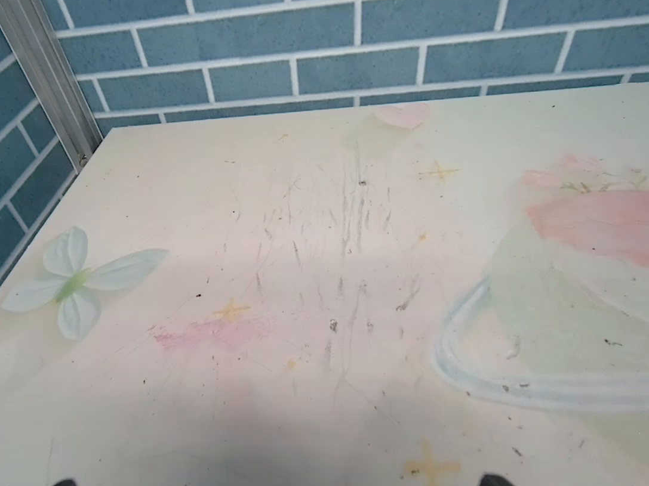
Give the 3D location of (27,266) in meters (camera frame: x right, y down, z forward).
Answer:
(-0.235, 0.017, 0.290)

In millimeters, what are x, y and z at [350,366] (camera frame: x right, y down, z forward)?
(13, 64, 220)

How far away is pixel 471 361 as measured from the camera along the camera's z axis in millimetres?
219

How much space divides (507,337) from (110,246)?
0.923 feet

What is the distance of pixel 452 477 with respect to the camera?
0.589 ft

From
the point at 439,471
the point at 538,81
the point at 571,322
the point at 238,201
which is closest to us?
the point at 439,471

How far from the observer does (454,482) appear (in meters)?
0.178

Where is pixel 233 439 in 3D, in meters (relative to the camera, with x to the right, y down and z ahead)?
(-0.046, 0.092, 0.193)

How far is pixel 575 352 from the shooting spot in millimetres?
221

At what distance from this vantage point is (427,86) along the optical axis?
0.428 m

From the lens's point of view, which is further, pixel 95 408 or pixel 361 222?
pixel 361 222

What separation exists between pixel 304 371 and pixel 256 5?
1.053ft

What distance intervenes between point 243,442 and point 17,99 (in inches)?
15.12

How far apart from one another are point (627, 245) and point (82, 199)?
0.418 metres

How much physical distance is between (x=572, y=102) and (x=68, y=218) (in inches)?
18.16

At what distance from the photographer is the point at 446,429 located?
19.4cm

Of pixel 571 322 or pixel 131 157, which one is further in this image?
pixel 131 157

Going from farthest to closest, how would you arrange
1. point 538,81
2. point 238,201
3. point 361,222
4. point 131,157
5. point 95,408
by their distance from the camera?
1. point 538,81
2. point 131,157
3. point 238,201
4. point 361,222
5. point 95,408

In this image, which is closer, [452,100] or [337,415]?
[337,415]

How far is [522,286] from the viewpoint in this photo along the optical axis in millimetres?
253

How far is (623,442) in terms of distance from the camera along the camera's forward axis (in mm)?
190

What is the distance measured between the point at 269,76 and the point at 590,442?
14.89 inches

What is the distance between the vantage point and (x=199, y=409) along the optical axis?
0.204 metres
